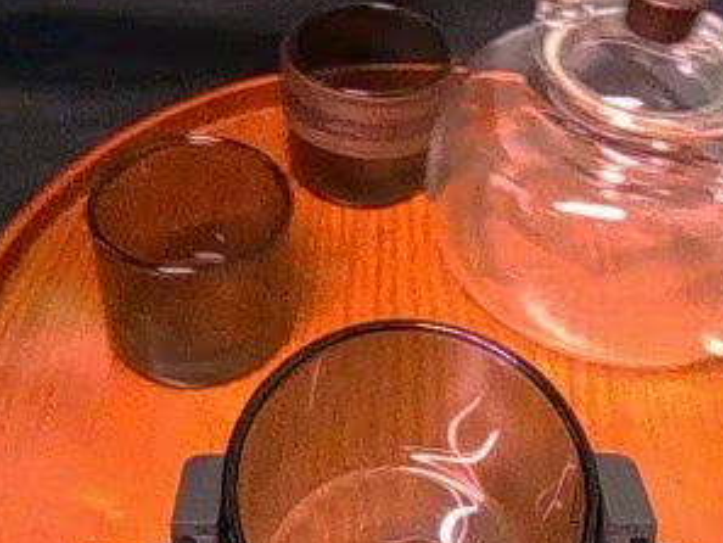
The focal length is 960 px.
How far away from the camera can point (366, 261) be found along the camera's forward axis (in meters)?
0.38

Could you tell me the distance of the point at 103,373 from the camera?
1.107 ft

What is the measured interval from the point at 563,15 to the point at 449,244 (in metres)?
0.09

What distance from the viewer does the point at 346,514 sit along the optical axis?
0.666 ft

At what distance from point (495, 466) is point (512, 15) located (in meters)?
0.38

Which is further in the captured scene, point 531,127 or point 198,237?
point 198,237

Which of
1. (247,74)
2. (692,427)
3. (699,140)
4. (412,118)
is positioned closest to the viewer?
(699,140)

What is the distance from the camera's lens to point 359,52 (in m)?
0.41

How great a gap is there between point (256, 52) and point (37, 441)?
0.24 m

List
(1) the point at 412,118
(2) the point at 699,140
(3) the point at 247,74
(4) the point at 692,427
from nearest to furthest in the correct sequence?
1. (2) the point at 699,140
2. (4) the point at 692,427
3. (1) the point at 412,118
4. (3) the point at 247,74

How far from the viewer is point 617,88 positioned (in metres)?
0.32

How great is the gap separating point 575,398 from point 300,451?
167 mm

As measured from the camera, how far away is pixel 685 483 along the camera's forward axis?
316 millimetres

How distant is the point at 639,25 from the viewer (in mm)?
310

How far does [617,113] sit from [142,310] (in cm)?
16.5

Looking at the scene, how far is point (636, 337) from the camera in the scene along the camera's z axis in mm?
326

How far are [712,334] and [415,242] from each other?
4.87 inches

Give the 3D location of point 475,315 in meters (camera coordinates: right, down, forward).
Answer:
(0.043, 0.016, 0.364)

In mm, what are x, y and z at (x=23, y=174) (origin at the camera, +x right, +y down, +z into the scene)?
(-147, -43, 416)

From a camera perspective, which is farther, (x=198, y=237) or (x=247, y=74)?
(x=247, y=74)

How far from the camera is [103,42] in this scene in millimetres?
490

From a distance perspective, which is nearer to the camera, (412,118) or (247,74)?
(412,118)

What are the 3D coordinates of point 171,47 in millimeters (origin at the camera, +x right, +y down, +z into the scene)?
(-98, -116, 488)
